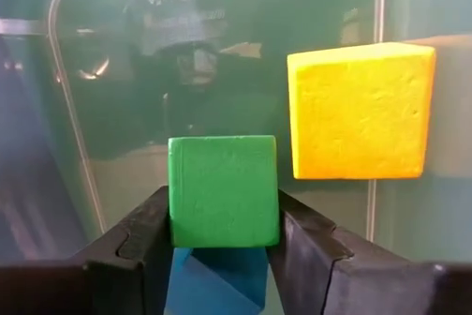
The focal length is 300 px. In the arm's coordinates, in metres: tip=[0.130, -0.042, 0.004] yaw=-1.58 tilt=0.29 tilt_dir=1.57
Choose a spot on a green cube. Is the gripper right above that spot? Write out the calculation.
Green cube: at (222, 202)
Where the gripper would land: (220, 201)
Error right in the picture: about 0.006 m
Error up in the picture: about 0.014 m
Picture right, in the arm's axes = (cos(yaw), sin(yaw)) = (cos(-1.58), sin(-1.58)) = (-0.009, -1.000)
Picture up, in the arm's axes = (-sin(yaw), cos(yaw)) = (1.000, -0.009)
Move = error right * picture right + error up * picture up = 0.006 * (-0.009, -1.000) + 0.014 * (1.000, -0.009) = (0.014, -0.006) m
Target = tip + move = (0.130, -0.042) + (0.014, -0.006) = (0.144, -0.048) m
Distance to move = sqrt(0.014^2 + (-0.006)^2) = 0.015 m
Lined up (within 0.02 m)? 0.015 < 0.02, so yes
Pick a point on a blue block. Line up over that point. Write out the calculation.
Blue block: at (213, 282)
Where the gripper would land: (220, 201)
Error right in the picture: about 0.004 m
Error up in the picture: about -0.013 m
Picture right, in the arm's axes = (cos(yaw), sin(yaw)) = (cos(-1.58), sin(-1.58)) = (-0.009, -1.000)
Picture up, in the arm's axes = (-sin(yaw), cos(yaw)) = (1.000, -0.009)
Move = error right * picture right + error up * picture up = 0.004 * (-0.009, -1.000) + (-0.013) * (1.000, -0.009) = (-0.013, -0.004) m
Target = tip + move = (0.130, -0.042) + (-0.013, -0.004) = (0.117, -0.046) m
Distance to move = sqrt((-0.013)^2 + (-0.004)^2) = 0.014 m
Lined up before the move (within 0.02 m)? 0.014 < 0.02, so yes
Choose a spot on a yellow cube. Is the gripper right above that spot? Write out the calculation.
Yellow cube: at (359, 109)
Where the gripper would land: (220, 201)
Error right in the picture: about 0.038 m
Error up in the picture: about 0.039 m
Picture right, in the arm's axes = (cos(yaw), sin(yaw)) = (cos(-1.58), sin(-1.58)) = (-0.009, -1.000)
Picture up, in the arm's axes = (-sin(yaw), cos(yaw)) = (1.000, -0.009)
Move = error right * picture right + error up * picture up = 0.038 * (-0.009, -1.000) + 0.039 * (1.000, -0.009) = (0.039, -0.038) m
Target = tip + move = (0.130, -0.042) + (0.039, -0.038) = (0.169, -0.080) m
Distance to move = sqrt(0.039^2 + (-0.038)^2) = 0.054 m
Lined up (within 0.02 m)? 0.054 >= 0.02, so no
